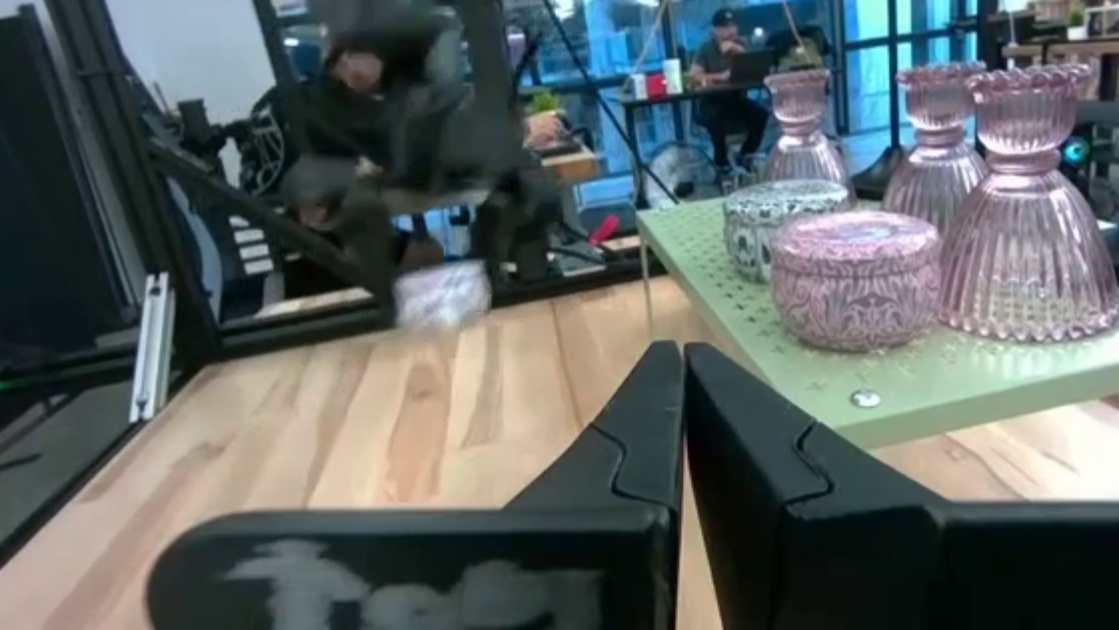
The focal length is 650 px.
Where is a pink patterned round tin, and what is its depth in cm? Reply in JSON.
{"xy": [856, 259], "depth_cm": 22.6}
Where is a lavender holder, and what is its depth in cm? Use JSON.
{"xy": [766, 203], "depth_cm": 31.0}
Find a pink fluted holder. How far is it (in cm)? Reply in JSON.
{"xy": [1028, 271], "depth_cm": 23.0}
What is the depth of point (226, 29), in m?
3.310
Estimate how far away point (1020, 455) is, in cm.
38.0
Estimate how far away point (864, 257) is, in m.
0.226
